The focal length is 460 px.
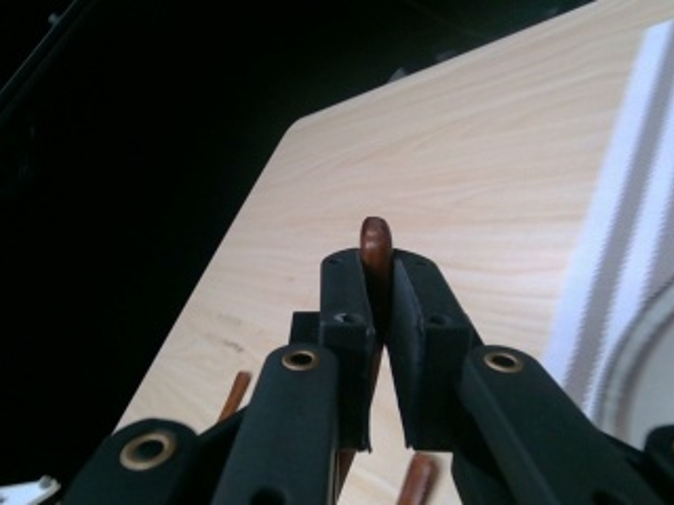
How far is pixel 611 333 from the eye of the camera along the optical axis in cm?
21.2

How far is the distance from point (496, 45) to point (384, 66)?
3.800 feet

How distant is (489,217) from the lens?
30.5 centimetres

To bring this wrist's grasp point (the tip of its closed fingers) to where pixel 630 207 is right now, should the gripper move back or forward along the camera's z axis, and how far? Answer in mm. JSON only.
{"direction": "forward", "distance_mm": 126}

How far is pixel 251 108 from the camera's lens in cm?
126.1

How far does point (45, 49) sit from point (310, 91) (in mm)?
679

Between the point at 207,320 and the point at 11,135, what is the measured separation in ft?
2.460

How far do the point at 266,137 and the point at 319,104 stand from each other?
209 millimetres

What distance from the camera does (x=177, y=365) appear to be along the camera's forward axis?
0.530 m

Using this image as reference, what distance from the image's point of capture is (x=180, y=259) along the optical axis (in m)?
1.202

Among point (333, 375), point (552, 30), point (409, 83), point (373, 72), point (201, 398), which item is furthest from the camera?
point (373, 72)

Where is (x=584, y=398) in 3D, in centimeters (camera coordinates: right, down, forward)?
(11.0, 6.5, 20.6)

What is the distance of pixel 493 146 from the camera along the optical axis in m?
0.340

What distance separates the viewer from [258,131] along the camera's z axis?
4.209 ft

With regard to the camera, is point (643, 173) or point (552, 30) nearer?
point (643, 173)

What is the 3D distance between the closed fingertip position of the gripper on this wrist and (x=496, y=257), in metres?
0.194

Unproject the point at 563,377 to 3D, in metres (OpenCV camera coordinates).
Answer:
(0.107, 0.059, 0.217)

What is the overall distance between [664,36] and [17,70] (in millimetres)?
1115

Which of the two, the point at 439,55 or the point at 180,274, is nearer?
the point at 180,274

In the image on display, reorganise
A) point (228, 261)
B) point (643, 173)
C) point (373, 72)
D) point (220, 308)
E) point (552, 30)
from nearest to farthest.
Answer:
point (643, 173)
point (552, 30)
point (220, 308)
point (228, 261)
point (373, 72)

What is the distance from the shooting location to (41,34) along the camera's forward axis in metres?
0.954

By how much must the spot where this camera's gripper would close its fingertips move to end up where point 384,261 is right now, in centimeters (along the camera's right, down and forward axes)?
(0.3, -0.4, -1.5)

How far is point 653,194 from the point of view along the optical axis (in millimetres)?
233

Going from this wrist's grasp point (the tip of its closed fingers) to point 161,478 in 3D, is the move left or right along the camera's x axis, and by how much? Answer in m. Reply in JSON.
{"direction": "left", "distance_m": 0.025}

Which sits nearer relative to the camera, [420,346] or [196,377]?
[420,346]

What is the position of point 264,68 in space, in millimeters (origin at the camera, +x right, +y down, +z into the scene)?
(-202, -512, 1263)

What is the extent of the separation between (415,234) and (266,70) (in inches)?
42.26
